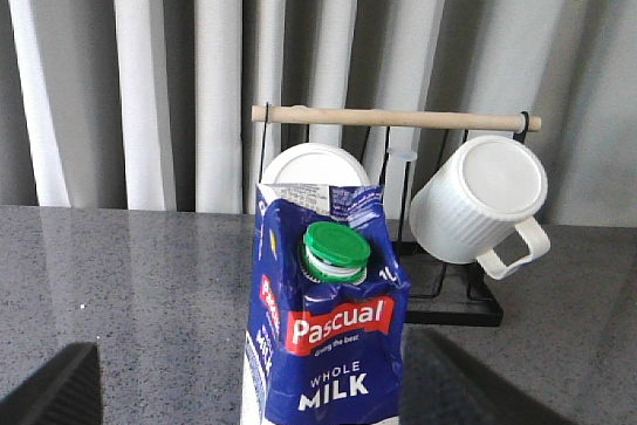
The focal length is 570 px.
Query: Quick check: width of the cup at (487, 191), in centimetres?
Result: 9.8 centimetres.
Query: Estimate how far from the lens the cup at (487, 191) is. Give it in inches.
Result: 17.2 inches.
